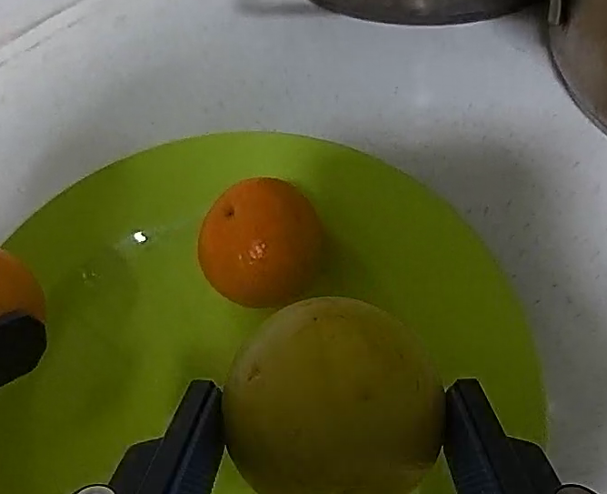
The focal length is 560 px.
In this photo, of the surface at (268,357) and the surface at (534,272), the one closer to the camera is the surface at (268,357).
The camera is separated from the surface at (94,33) by 33cm.
The surface at (356,398) is at a depth of 10cm.
From where the picture was taken, the surface at (562,380) is about 17cm away.
As far as I can tell, the surface at (457,413) is 10cm from the camera.
